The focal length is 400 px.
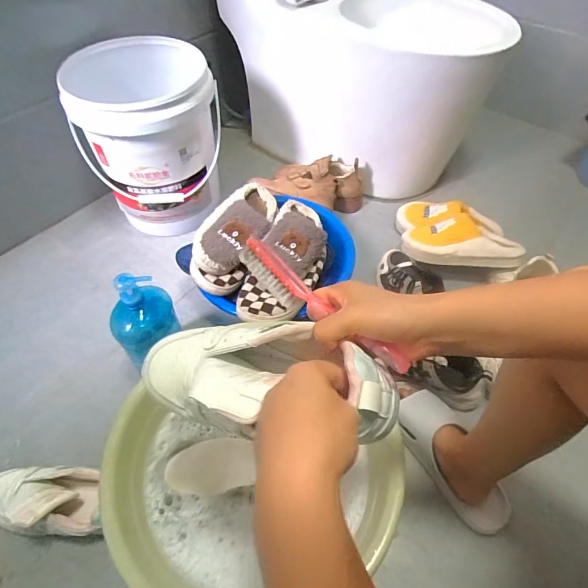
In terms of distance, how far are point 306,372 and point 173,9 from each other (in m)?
1.368

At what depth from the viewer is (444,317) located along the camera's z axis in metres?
0.316

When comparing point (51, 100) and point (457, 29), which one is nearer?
point (51, 100)

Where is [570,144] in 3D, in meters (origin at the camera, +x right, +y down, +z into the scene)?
(0.796, -0.430, 1.165)

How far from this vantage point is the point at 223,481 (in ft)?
1.954

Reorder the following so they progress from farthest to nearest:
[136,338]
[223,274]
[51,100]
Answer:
[51,100]
[223,274]
[136,338]

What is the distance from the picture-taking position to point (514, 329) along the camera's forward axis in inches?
12.02

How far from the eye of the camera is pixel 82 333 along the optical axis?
0.856 meters

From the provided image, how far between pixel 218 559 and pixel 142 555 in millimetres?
111

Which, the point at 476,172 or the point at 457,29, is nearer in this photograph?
the point at 457,29

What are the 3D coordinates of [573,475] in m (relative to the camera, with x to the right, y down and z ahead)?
(0.462, 0.299, 0.666)

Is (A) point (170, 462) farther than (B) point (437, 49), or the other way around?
(B) point (437, 49)

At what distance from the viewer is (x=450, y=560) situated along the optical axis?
616 mm

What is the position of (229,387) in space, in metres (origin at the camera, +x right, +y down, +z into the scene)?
(-0.051, 0.074, 0.318)

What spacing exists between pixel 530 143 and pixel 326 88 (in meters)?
0.616

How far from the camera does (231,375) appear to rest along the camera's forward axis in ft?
1.112

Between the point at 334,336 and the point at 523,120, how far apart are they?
3.919 feet

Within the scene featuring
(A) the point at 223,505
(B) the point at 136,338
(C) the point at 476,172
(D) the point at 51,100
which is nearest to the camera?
(A) the point at 223,505

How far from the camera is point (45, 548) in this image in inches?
24.42

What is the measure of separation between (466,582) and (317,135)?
110.7cm

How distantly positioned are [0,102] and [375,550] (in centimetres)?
107.7

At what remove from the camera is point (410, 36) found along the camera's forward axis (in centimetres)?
104.8

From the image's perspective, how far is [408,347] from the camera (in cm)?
33.1
